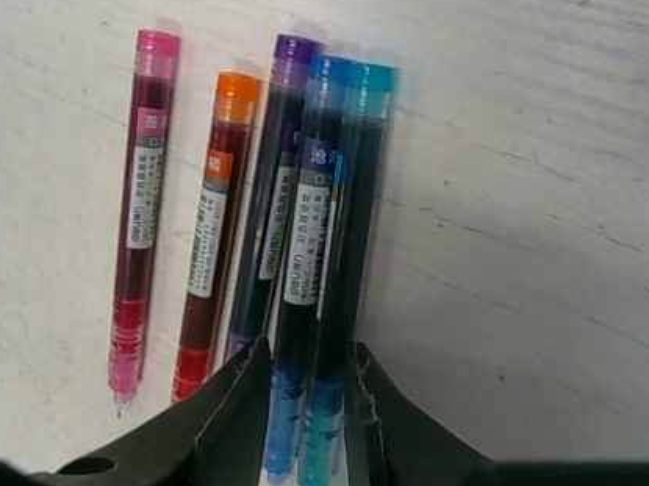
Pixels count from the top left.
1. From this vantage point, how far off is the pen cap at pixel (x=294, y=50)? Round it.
5 in
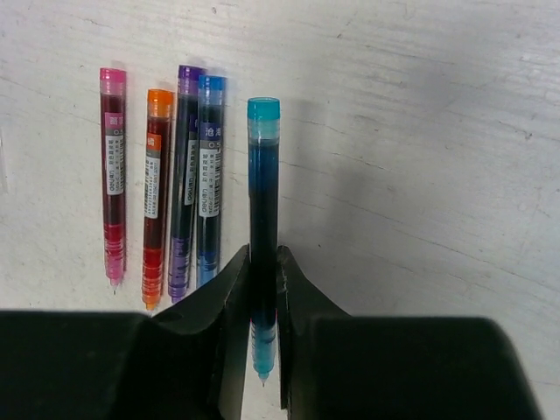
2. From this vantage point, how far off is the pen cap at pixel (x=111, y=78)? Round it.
6 in
